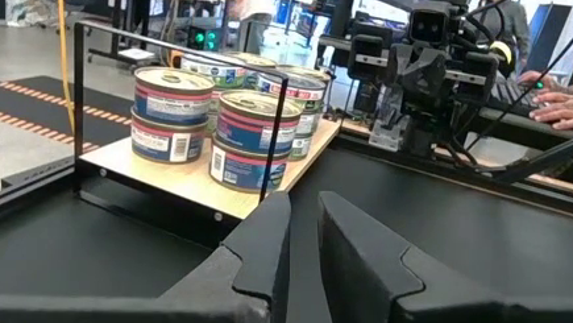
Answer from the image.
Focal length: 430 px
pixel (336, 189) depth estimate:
23.1 in
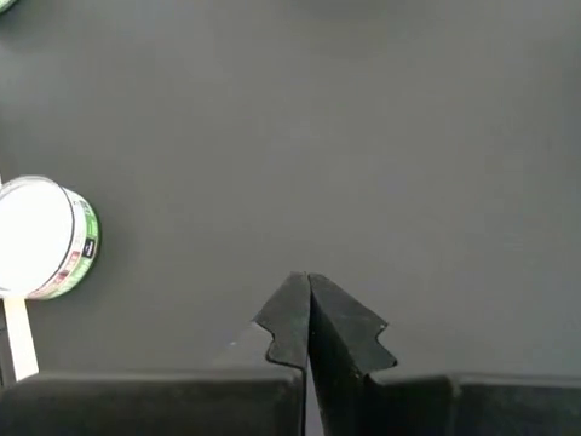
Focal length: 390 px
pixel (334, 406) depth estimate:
3.0 in
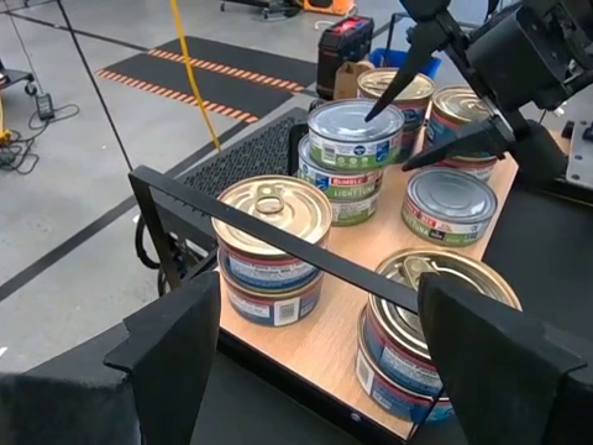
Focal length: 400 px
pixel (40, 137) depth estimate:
85.7 in
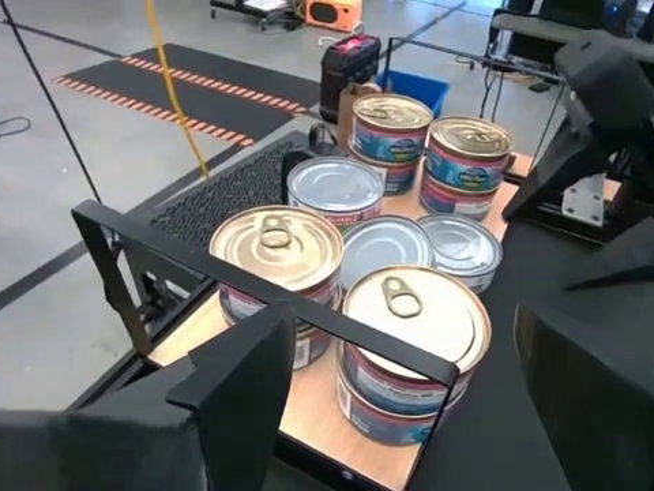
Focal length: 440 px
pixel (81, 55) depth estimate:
122.5 in
